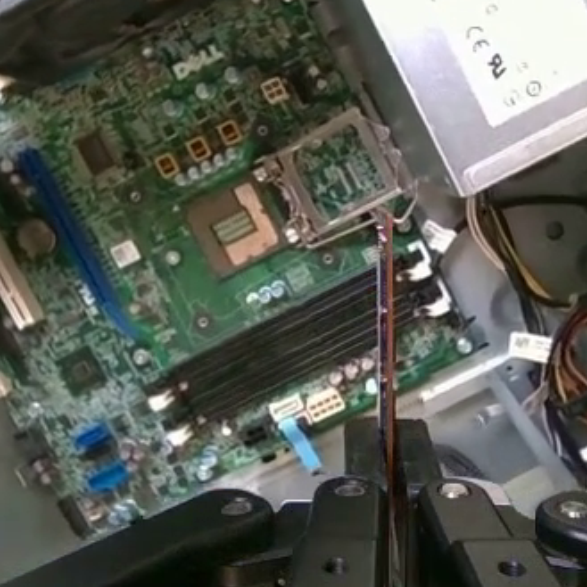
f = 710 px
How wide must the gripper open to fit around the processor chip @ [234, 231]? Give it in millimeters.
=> around 39 mm
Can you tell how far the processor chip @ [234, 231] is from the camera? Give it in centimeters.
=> around 36.8 cm
